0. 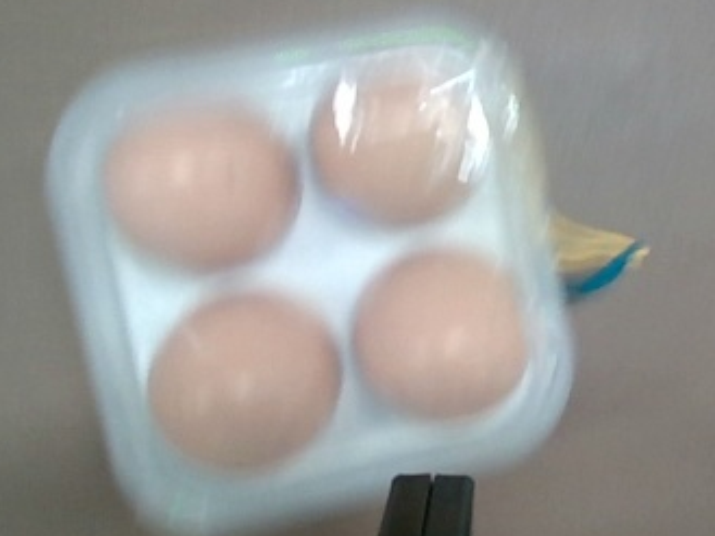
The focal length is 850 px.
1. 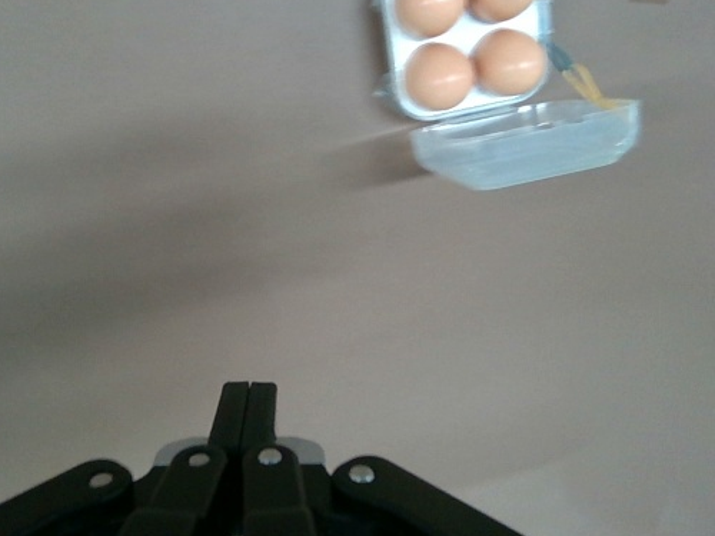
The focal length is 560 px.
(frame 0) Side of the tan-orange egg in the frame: left.
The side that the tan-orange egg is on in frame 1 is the right.
